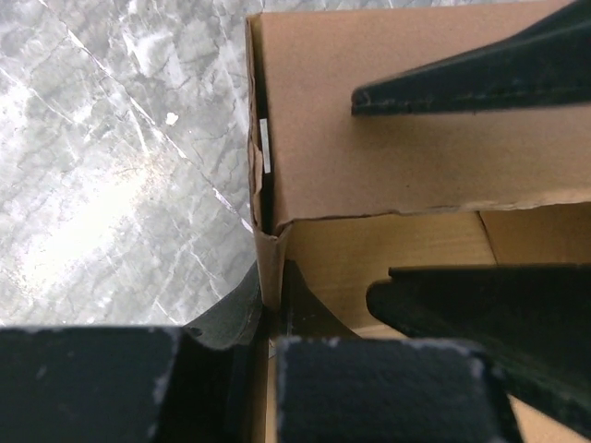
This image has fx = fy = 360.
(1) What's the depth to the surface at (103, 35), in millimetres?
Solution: I'd say 177 mm.
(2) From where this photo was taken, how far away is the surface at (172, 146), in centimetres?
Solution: Roughly 19.2 cm from the viewpoint.
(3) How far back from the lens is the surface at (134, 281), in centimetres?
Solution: About 19.7 cm from the camera.
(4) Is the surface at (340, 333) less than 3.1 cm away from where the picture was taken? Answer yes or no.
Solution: No
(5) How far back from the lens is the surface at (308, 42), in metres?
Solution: 0.080 m, roughly.
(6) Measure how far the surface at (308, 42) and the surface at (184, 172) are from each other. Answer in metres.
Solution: 0.131 m or so.
